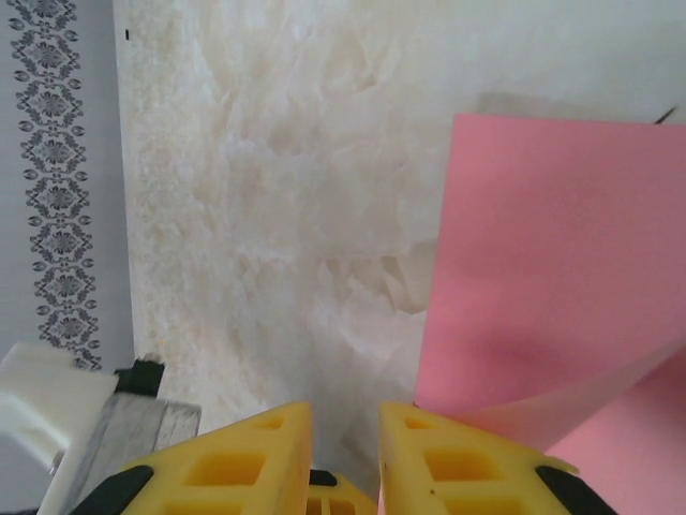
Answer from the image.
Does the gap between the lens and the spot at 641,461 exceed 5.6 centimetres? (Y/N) Y
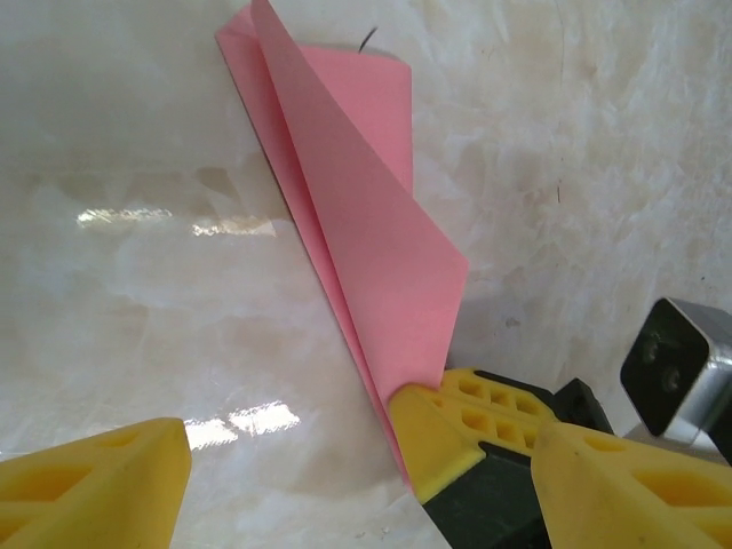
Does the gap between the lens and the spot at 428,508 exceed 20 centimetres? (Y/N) N
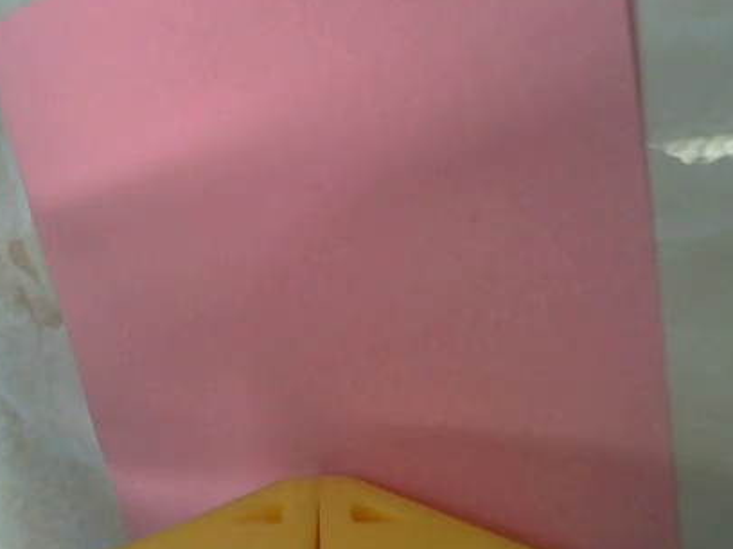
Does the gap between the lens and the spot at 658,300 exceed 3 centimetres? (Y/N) Y
